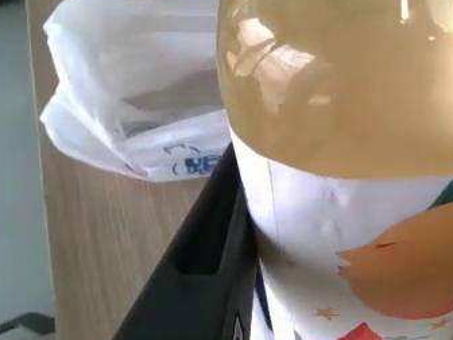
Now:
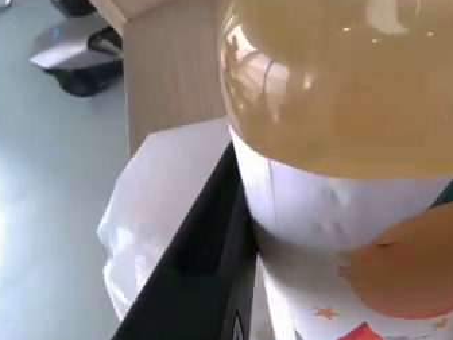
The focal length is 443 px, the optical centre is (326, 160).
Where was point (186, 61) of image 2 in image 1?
out of view
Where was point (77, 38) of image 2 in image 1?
out of view
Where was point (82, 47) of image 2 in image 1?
out of view
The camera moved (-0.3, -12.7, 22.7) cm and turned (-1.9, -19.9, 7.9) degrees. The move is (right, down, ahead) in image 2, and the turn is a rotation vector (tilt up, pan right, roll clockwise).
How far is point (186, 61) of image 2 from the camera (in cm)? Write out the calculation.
Match in image 1: out of view, so can't triangulate
Depth ≈ 37.1 cm
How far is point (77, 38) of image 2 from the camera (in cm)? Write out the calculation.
Match in image 1: out of view, so can't triangulate
Depth ≈ 155.4 cm
